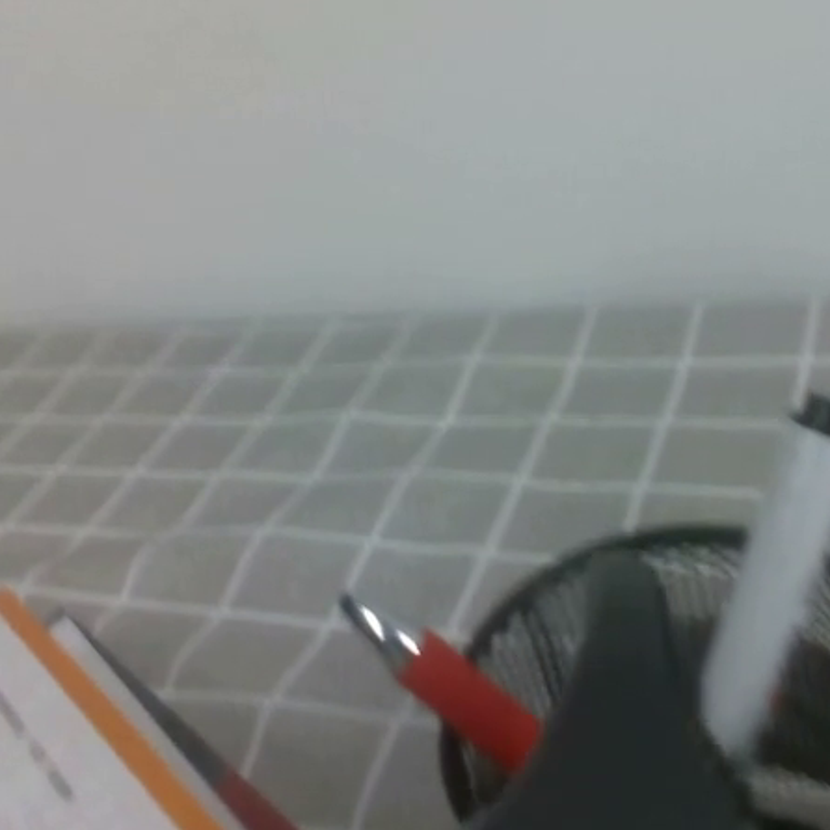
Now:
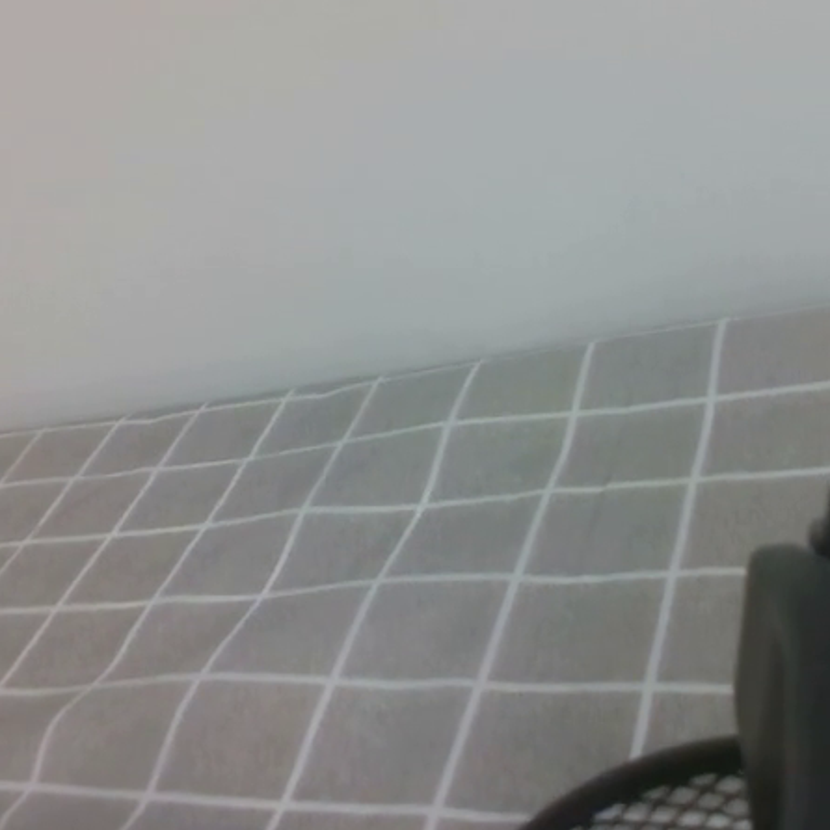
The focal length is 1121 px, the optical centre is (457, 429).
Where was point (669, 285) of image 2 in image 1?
[661, 267]
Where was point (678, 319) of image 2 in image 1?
[665, 295]
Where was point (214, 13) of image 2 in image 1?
[322, 0]
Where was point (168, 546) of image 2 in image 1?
[231, 430]
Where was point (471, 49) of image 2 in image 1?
[529, 57]
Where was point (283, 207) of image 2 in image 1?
[352, 164]
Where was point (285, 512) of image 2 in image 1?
[332, 413]
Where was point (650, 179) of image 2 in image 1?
[658, 179]
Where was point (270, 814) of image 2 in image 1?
[319, 630]
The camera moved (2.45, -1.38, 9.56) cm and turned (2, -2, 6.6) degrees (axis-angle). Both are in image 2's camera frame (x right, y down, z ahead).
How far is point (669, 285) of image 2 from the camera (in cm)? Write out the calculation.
Same point in image 1: (661, 267)
Lens distortion: small
With the camera's turn undone = (661, 267) rotated by (-2, 2, -6.6) degrees = (683, 281)
Shift in x = 683 - 669 = 14 px
Pixels from centre = 683 - 457 = 226 px
Depth = (focal length * move right - pixels from centre * move ahead) / shift = (1121 * 2.45 - 226 * 9.56) / 14 = (2746.45 - 2160.56) / 14 = 585.89 / 14 = 41.8 cm
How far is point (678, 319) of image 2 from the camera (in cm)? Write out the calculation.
Same point in image 1: (665, 295)
Lens distortion: small
With the camera's turn undone = (665, 295) rotated by (-2, 2, -6.6) degrees = (690, 308)
Shift in x = 690 - 678 = 12 px
Pixels from centre = 690 - 457 = 233 px
Depth = (focal length * move right - pixels from centre * move ahead) / shift = (1121 * 2.45 - 233 * 9.56) / 12 = (2746.45 - 2227.48) / 12 = 518.97 / 12 = 43.2 cm
